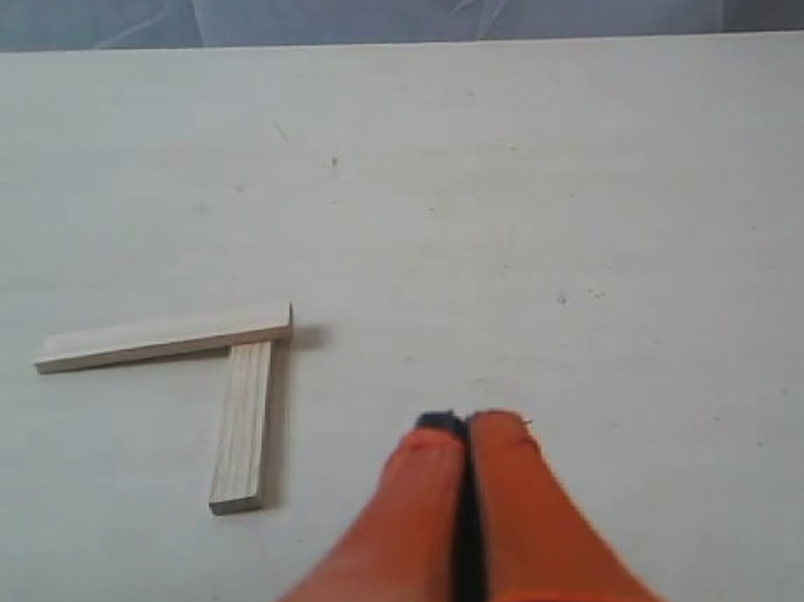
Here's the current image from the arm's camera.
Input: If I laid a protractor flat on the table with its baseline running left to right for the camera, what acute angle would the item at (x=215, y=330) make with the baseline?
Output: 1°.
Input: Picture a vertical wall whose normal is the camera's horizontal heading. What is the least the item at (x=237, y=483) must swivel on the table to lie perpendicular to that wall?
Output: 0°.
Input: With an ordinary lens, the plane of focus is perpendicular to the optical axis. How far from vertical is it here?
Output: 40°.
